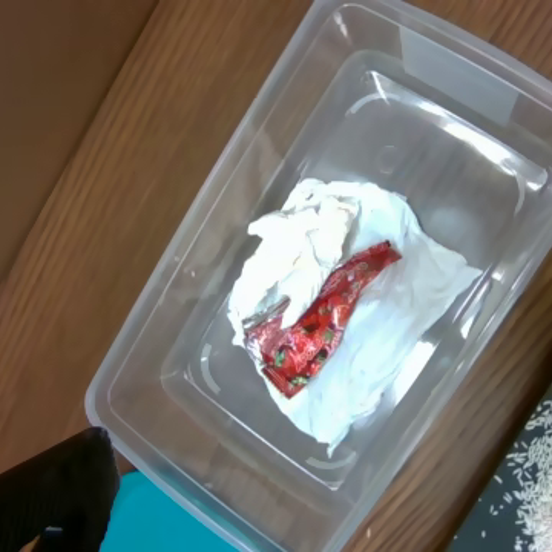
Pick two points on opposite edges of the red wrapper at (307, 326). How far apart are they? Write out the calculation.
Real span: about 13.4 cm
Edge pixels: (263, 371), (390, 244)
Span in pixels = sqrt((390 - 263)^2 + (371 - 244)^2) = 180 px
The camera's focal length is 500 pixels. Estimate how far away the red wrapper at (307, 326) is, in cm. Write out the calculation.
Depth = focal length * real span / span in pixels = 500 * 13.4 / 180 = 37.2 cm
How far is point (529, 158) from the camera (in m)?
0.359
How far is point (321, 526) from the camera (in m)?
0.394
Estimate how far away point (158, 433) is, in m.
0.415
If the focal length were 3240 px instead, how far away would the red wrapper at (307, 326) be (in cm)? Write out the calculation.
Depth = focal length * real span / span in pixels = 3240 * 13.4 / 180 = 241.2 cm
